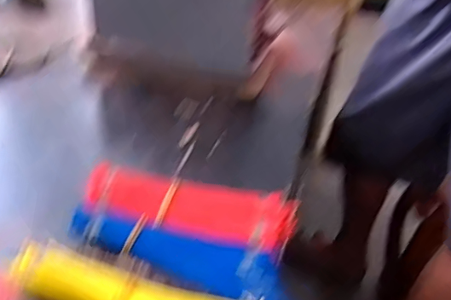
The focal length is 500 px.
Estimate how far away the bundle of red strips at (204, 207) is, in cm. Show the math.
Edge pixels: (84, 191), (294, 227)
True size ≈ 25.5 cm
Apparent size = √((294 − 84)² + (227 − 191)²) = 213 px
Distance = focal length × true size ÷ apparent size = 500 × 25.5 ÷ 213 = 59.9 cm
